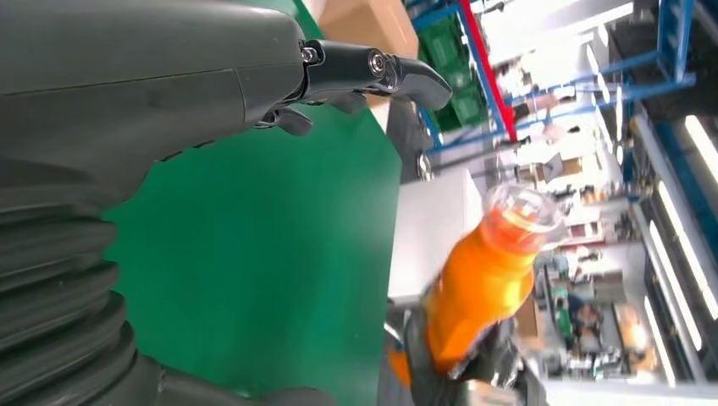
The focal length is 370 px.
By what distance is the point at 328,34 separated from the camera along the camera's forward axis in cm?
70.5

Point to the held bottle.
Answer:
(483, 288)
